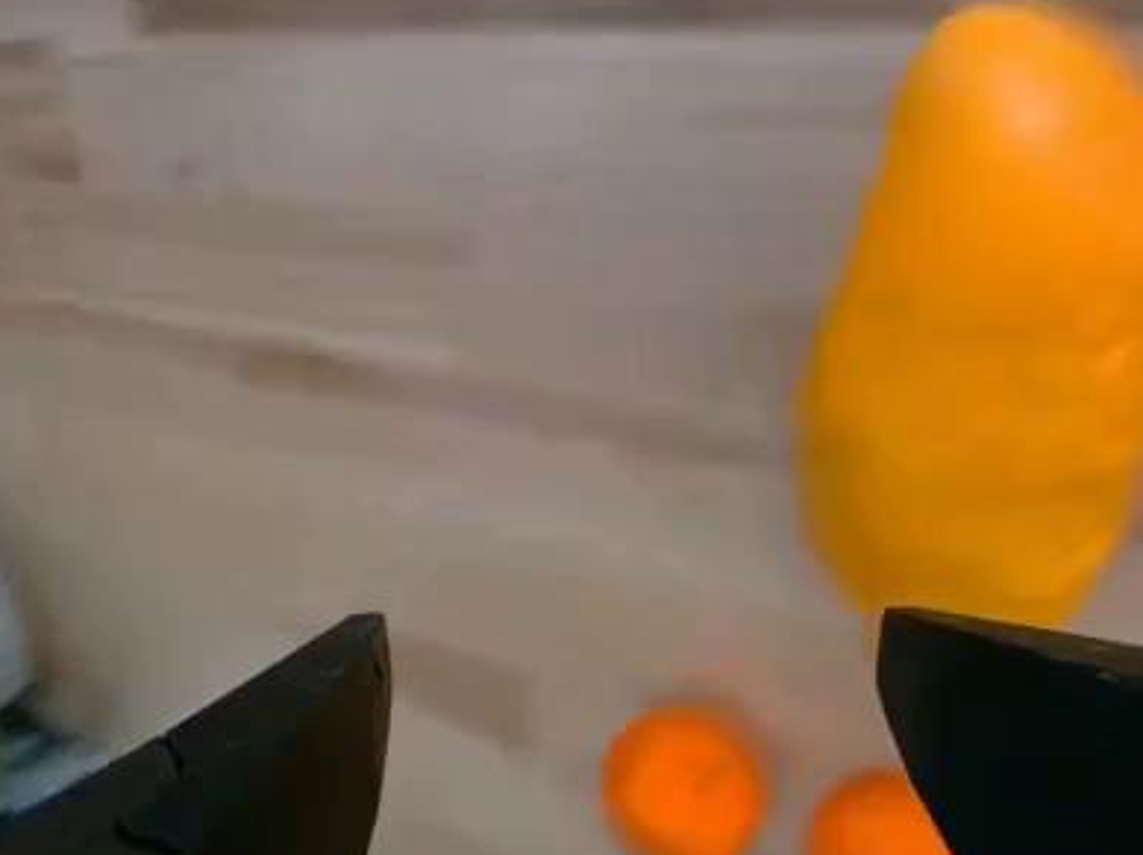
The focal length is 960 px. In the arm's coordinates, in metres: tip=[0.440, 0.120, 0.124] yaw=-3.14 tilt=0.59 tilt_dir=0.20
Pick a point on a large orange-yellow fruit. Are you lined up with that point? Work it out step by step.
Large orange-yellow fruit: at (997, 336)
Going straight down, the gripper lands at: (846, 440)
Offset right in the picture ≈ 0.019 m
Offset up in the picture ≈ 0.021 m
Picture right, in the arm's axes = (cos(yaw), sin(yaw)) = (cos(-3.14), sin(-3.14)) = (-1.000, -0.002)
Picture up, in the arm's axes = (-sin(yaw), cos(yaw)) = (0.002, -1.000)
Move = offset right * picture right + offset up * picture up = 0.019 * (-1.000, -0.002) + 0.021 * (0.002, -1.000) = (-0.019, -0.021) m
Goal = tip + move = (0.440, 0.120) + (-0.019, -0.021) = (0.421, 0.099) m
Distance to move = sqrt((-0.019)^2 + (-0.021)^2) = 0.028 m
Lined up (within 0.02 m)? 0.028 >= 0.02, so no
